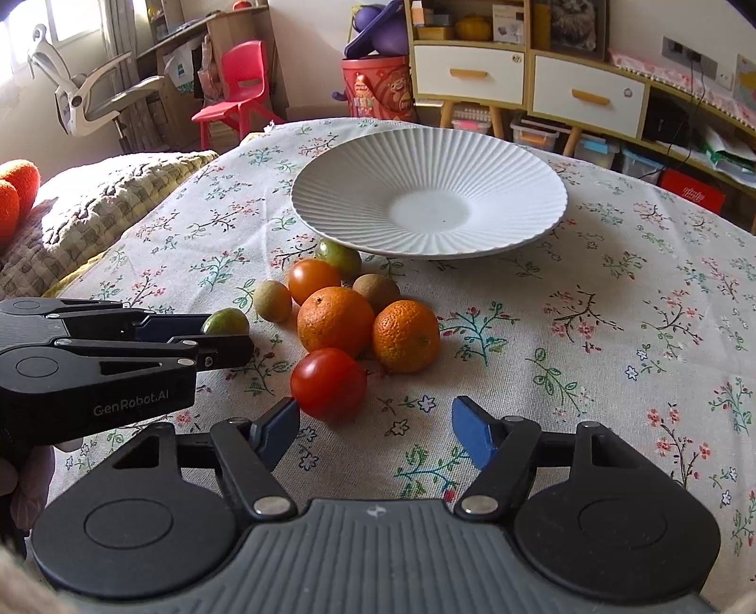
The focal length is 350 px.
**Question:** If a robot that mixes up left and right were told to grab the one on the right in this view, which of the orange at (x=405, y=331) or the tan round fruit at (x=271, y=299) would it grab?
A: the orange B: the tan round fruit
**Answer:** B

**Question:** Suppose the orange at (x=405, y=331) and the tan round fruit at (x=271, y=299) trade spots. Would the orange at (x=405, y=331) then be the one farther right in the image?
A: yes B: no
**Answer:** B

